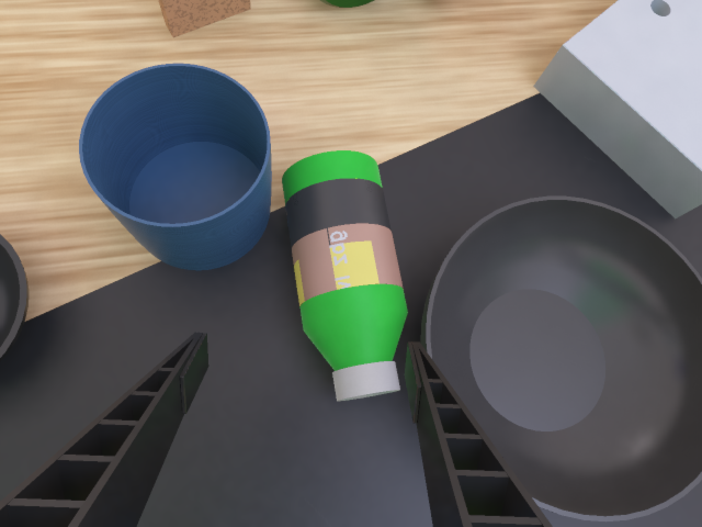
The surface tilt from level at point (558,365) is 0°.
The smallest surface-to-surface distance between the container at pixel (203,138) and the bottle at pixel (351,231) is 0.5 cm.
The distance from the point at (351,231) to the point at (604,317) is 15.4 cm.
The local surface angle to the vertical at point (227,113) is 2°.
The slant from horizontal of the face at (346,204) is 2°.
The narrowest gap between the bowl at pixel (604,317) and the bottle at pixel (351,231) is 0.7 cm.
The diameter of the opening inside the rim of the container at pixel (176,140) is 7.7 cm.
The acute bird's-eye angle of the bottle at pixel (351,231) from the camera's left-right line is 80°.
